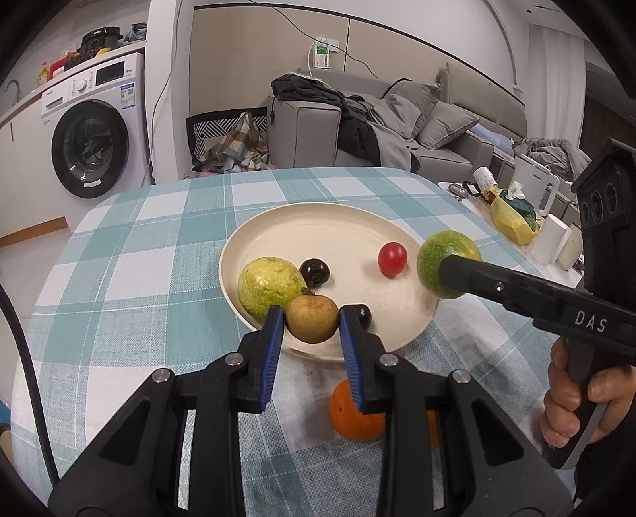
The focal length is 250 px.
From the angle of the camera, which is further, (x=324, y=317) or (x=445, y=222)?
(x=445, y=222)

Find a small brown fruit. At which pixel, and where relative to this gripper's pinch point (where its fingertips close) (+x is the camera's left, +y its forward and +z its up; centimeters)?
[312, 320], offset (-0.1, -1.8, 0.1)

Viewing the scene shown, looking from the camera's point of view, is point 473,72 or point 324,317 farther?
point 473,72

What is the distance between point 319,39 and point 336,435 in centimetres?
180.8

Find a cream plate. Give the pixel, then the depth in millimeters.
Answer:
(318,223), 287 millimeters

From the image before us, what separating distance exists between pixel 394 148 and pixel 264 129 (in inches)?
35.02

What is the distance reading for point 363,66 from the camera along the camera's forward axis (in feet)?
4.456

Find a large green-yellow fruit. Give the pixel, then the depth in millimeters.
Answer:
(430, 264), 147 millimeters

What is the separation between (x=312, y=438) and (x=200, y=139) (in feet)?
5.377

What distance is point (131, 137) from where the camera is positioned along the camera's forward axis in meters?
0.778

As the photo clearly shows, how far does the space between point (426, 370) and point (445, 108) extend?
162.0 centimetres

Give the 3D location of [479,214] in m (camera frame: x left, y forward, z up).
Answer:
(-0.512, 0.614, 0.105)

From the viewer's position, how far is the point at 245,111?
1346mm

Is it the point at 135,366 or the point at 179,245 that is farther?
the point at 179,245

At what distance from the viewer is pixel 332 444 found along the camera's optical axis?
0.372ft

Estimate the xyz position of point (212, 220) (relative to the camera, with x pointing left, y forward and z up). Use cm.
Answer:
(12.7, 29.3, 3.7)

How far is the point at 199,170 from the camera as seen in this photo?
4.581 feet

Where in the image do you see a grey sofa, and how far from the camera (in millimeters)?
(305, 133), 870 millimeters

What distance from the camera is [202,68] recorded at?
1100 mm

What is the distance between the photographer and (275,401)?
135mm

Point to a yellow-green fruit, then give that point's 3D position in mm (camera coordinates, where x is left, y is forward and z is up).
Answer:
(268, 292), at (27, 152, -28)

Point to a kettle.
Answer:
[535,185]

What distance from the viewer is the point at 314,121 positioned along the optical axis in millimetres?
847
